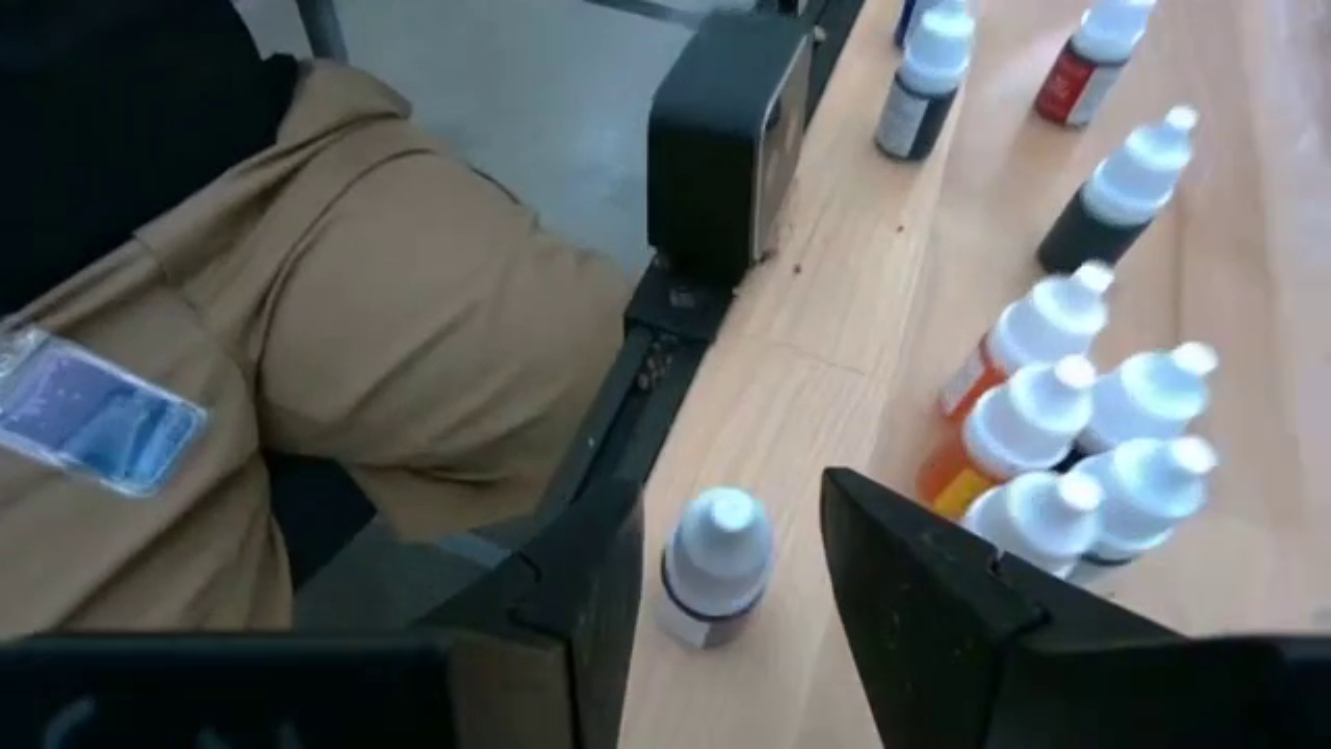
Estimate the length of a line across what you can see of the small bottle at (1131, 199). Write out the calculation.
True span ≈ 1.8 cm
Edges: (1096, 170), (1154, 219)
Apparent span = sqrt((1154 - 1096)^2 + (219 - 170)^2) = 76 px
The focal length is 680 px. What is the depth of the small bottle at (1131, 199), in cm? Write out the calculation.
Depth = focal length * true span / apparent span = 680 * 1.8 / 76 = 16.1 cm
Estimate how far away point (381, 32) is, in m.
1.526
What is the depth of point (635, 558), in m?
0.091
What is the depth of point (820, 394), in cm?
16.2
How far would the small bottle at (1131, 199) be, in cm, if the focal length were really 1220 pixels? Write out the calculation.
Depth = focal length * true span / apparent span = 1220 * 1.8 / 76 = 28.9 cm
